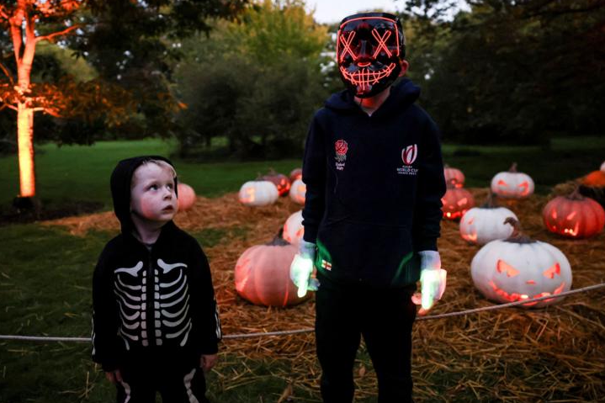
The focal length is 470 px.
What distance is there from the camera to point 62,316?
15.3 feet

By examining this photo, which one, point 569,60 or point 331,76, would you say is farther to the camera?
point 331,76

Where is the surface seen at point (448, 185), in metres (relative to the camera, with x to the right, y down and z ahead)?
(2.61, -0.29, 8.50)

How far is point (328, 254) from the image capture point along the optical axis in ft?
7.82

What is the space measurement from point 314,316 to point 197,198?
24.5ft

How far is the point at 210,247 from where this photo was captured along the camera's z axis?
23.7 ft

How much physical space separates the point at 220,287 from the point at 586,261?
15.5ft

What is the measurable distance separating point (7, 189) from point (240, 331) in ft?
40.6

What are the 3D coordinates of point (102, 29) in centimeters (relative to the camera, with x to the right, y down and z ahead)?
(-436, -375, 1007)

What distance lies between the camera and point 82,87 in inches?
343

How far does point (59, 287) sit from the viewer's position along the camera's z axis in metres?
5.50

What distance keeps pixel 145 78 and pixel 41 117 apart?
2.63 meters

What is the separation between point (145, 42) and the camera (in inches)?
423

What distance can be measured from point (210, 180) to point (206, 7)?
7.01 meters

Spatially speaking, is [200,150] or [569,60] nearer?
[569,60]

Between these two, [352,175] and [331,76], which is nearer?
[352,175]

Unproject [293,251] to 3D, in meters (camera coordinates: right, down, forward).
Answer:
(-0.10, 0.52, 4.95)

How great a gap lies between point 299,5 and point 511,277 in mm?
27144

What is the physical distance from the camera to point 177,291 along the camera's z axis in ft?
7.34

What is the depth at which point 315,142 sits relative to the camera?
2470mm

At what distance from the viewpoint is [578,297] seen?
4861 mm

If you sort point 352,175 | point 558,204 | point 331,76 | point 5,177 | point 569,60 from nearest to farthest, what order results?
point 352,175
point 558,204
point 569,60
point 5,177
point 331,76

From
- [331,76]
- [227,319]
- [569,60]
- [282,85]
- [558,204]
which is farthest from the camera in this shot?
[331,76]
